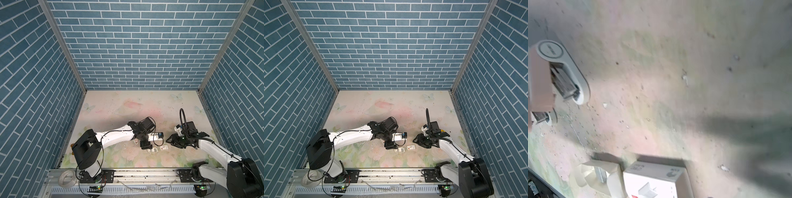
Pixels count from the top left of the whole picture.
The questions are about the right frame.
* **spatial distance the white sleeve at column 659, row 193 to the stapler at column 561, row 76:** 13.3 centimeters
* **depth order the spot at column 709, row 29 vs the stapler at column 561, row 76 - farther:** the stapler at column 561, row 76
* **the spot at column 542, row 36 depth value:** 20.9 centimeters
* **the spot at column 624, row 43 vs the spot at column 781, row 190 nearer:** the spot at column 781, row 190
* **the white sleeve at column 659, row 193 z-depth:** 12.6 centimeters
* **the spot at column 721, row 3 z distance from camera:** 8.7 centimeters
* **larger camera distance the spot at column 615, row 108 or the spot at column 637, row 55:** the spot at column 615, row 108
